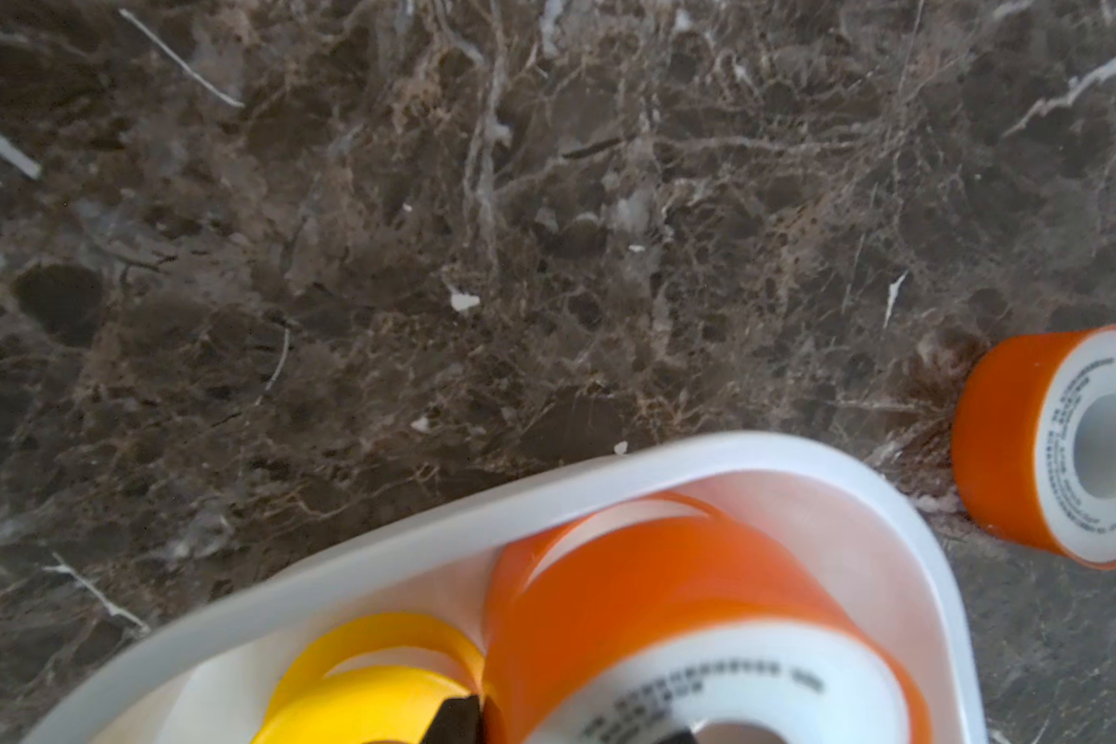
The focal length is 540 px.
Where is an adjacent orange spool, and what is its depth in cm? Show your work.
Location: (1077, 410)
Opposite edges: (1073, 333), (1073, 558)
Size in the image = 558 - 333 = 225 px
Actual size ≈ 6.5 cm
Depth = focal length · actual size / size in the image = 540 · 6.5 / 225 = 15.6 cm
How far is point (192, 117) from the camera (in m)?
0.121
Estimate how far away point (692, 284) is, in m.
0.154
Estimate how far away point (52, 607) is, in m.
0.120
